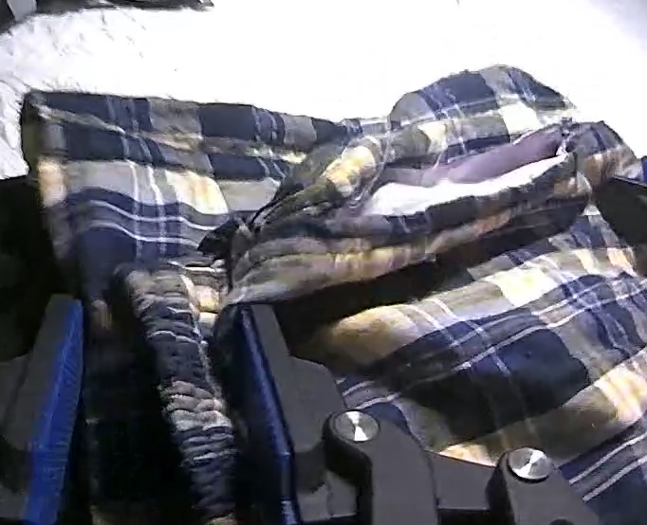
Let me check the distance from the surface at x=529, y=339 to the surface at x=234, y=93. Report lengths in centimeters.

That's roughly 15.0 centimeters.

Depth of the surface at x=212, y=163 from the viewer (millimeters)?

That's 156 millimeters.

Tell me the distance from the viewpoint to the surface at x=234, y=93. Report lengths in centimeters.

Around 22.5 centimeters.

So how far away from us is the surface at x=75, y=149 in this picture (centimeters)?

It's roughly 13.2 centimeters from the lens.

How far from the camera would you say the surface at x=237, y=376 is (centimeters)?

Its depth is about 10.4 centimeters.

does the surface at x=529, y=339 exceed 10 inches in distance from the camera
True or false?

false

